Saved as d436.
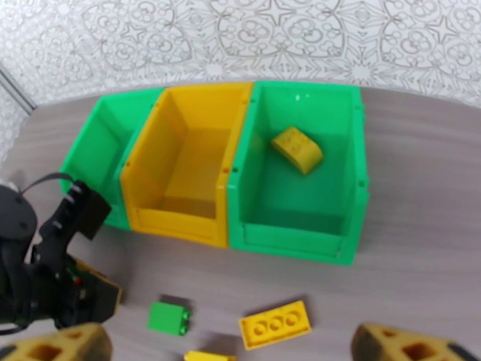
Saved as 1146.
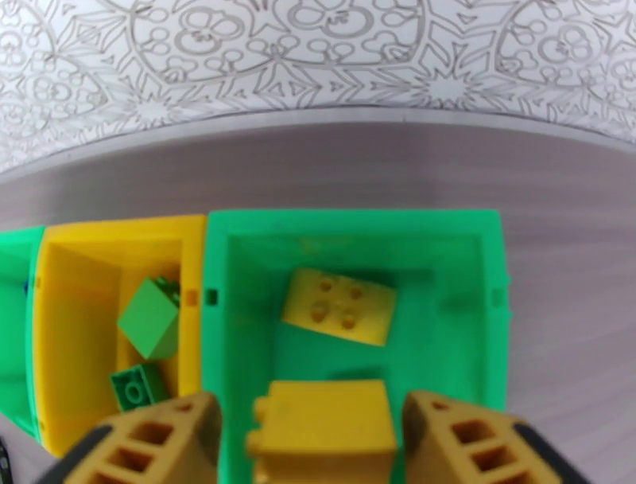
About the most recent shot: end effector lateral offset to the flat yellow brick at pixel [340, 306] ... 1.1 centimetres right.
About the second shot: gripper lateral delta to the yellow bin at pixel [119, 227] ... 9.6 centimetres left.
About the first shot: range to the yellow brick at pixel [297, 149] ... 32.3 centimetres.
